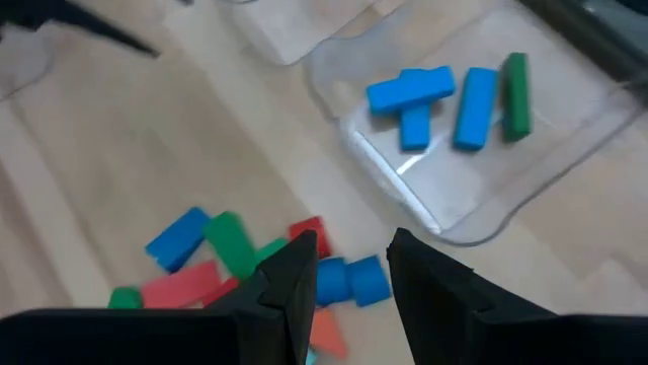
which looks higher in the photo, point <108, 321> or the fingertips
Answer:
the fingertips
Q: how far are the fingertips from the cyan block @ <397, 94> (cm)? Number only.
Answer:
21.2
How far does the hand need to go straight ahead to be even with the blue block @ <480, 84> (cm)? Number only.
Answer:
21.4
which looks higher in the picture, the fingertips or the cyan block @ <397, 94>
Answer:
the cyan block @ <397, 94>
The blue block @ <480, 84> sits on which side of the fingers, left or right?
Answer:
right
